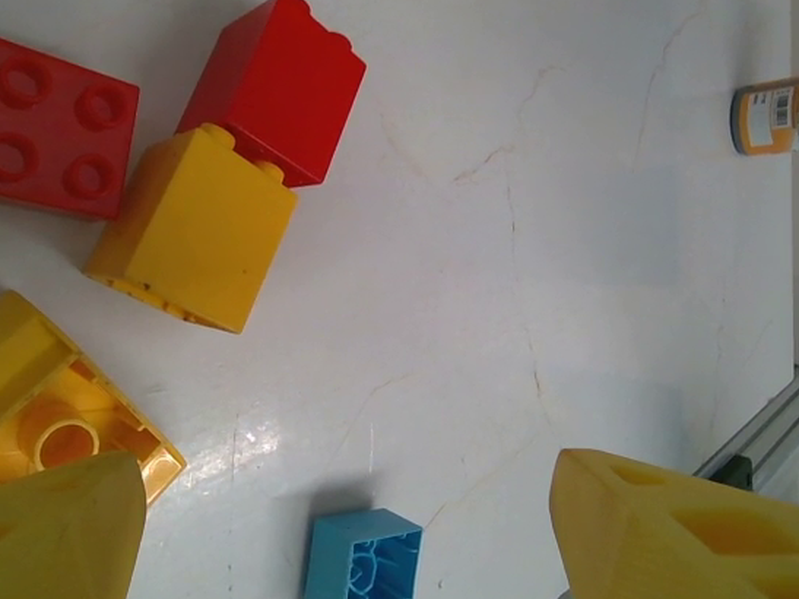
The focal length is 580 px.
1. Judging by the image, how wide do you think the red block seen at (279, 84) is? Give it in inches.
The red block seen at (279, 84) has a width of 1.7 inches.
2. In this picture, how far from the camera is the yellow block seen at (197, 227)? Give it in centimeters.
From where the picture was taken, the yellow block seen at (197, 227) is about 13.0 centimeters away.
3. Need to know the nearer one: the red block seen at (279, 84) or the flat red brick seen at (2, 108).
Checking the red block seen at (279, 84) against the flat red brick seen at (2, 108), the one with less depth is the flat red brick.
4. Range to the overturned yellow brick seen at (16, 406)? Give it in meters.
Relative to the camera, the overturned yellow brick seen at (16, 406) sits at a depth of 0.115 meters.
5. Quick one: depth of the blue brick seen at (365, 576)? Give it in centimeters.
Measured from the camera, the blue brick seen at (365, 576) is 19.0 centimeters away.
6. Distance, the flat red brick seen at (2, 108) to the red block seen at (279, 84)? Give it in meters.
From the flat red brick seen at (2, 108) to the red block seen at (279, 84) it is 0.062 meters.
